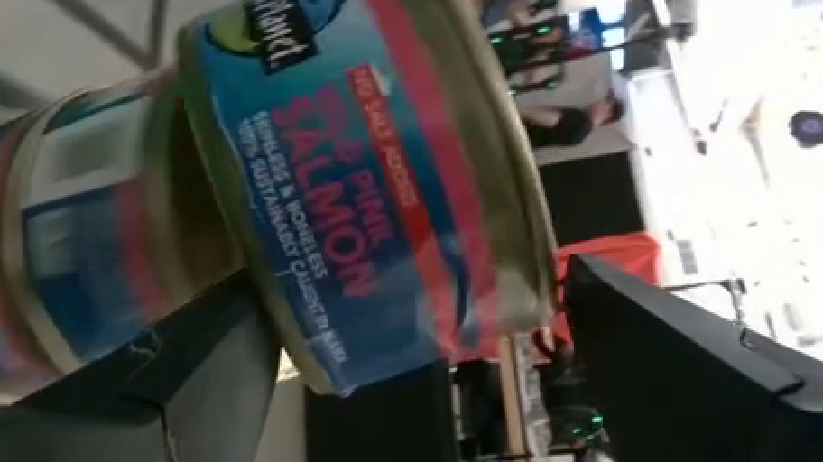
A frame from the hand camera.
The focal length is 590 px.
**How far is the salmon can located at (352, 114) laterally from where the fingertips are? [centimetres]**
Left by 1.5 cm

